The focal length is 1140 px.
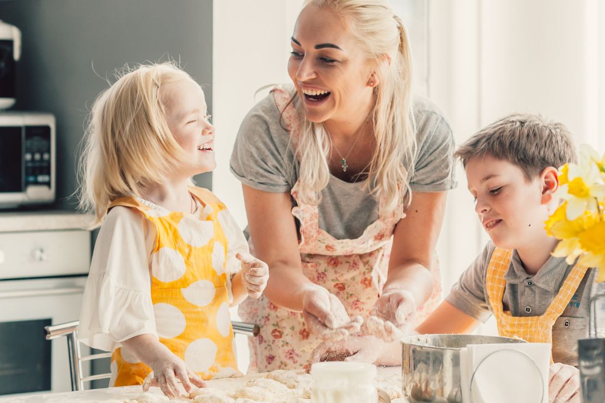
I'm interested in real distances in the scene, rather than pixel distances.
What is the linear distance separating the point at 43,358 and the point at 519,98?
4.97 feet

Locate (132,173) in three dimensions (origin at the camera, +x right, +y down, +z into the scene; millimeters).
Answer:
(-297, -48, 1981)

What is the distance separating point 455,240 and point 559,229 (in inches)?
61.9

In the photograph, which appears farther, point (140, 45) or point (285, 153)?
point (140, 45)

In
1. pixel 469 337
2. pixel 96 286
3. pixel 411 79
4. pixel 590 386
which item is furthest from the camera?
pixel 411 79

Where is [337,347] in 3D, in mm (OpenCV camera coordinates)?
(59, 250, 1986)

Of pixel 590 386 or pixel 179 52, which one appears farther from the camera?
pixel 179 52

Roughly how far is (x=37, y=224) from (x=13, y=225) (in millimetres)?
75

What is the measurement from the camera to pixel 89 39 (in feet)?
10.9

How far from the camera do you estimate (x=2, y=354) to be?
315 centimetres

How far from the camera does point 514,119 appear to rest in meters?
1.87

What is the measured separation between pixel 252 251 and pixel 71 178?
1.44 meters

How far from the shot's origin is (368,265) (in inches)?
86.4

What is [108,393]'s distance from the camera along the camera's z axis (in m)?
1.63

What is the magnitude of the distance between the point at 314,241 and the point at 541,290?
1.63 ft

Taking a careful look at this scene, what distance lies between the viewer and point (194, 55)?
2920mm

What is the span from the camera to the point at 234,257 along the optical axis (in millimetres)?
2049

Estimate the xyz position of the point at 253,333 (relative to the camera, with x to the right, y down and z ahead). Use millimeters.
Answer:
(-92, 247, 2151)

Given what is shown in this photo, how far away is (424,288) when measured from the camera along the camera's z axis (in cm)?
203

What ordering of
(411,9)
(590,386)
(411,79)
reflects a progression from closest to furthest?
(590,386) → (411,79) → (411,9)

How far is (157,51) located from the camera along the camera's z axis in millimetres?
3044

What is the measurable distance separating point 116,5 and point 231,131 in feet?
1.97

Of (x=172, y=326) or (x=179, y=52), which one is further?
(x=179, y=52)
